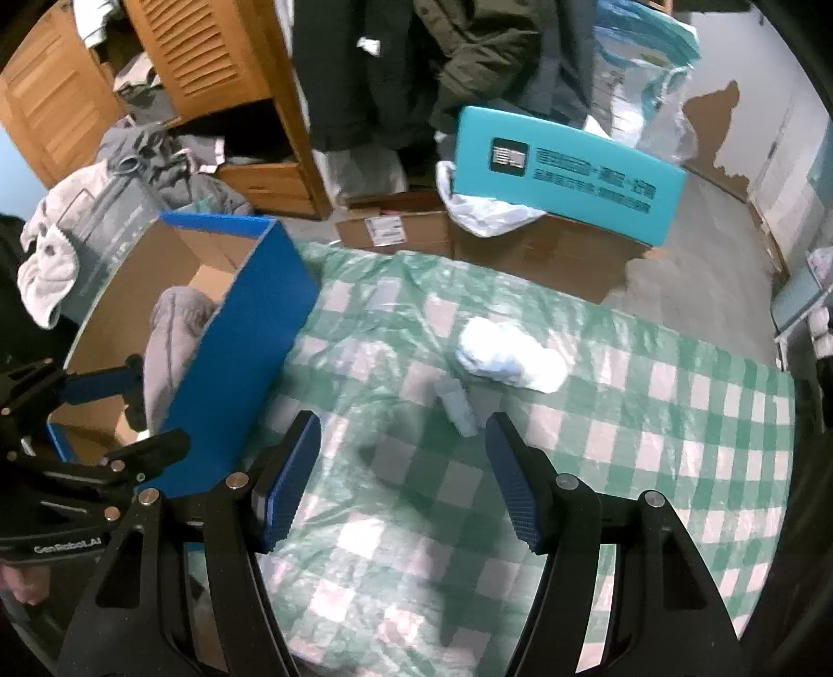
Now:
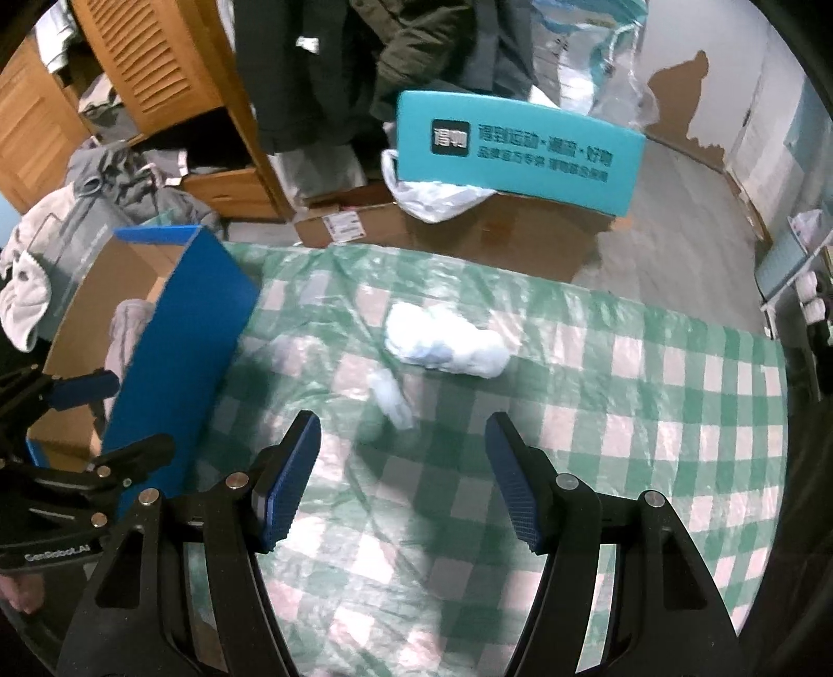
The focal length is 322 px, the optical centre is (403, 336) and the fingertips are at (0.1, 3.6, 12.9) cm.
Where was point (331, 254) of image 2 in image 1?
[401, 262]
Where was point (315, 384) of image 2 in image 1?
[383, 389]
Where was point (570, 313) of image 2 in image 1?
[618, 338]
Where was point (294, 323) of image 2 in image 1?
[362, 327]
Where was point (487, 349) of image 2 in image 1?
[550, 367]
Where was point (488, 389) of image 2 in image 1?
[543, 403]
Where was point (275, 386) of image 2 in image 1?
[340, 388]
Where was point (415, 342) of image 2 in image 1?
[492, 357]
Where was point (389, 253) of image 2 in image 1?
[457, 267]
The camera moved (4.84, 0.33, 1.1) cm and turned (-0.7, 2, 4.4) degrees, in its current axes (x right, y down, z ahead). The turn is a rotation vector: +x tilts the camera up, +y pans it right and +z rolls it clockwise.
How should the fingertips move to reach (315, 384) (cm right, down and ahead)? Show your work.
In image 1: (383, 389)
Lens distortion: small
Corrected for the turn = (383, 389) rotated by (0.7, -2, -4.4) degrees = (376, 387)
Disparity in x = 376 - 315 = 61 px
Pixels from centre = 376 - 403 = -27 px
Depth = (focal length × move right - pixels from centre × move ahead) / disparity = (322 × 4.84 - (-27) × 1.1) / 61 = (1558.48 - (-29.7)) / 61 = 1588.18 / 61 = 26.0 cm
Right of the camera ≈ -7.4 cm
Down from the camera ≈ 4.0 cm
From the fingertips = (right, down, depth) - fingertips = (-7.4, 4.0, 26.0) - (0.1, 3.6, 12.9) = (-7.5, 0.4, 13.1) cm
Would the fingertips close on that exact spot? no
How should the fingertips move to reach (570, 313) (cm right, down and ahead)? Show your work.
In image 1: (618, 338)
Lens distortion: too large to triangulate
Estimated depth ≈ 24.9 cm
Right of the camera ≈ 14.3 cm
Down from the camera ≈ -2.0 cm
From the fingertips = (right, down, depth) - fingertips = (14.3, -2.0, 24.9) - (0.1, 3.6, 12.9) = (14.2, -5.6, 12.0) cm
Would the fingertips close on that exact spot? no
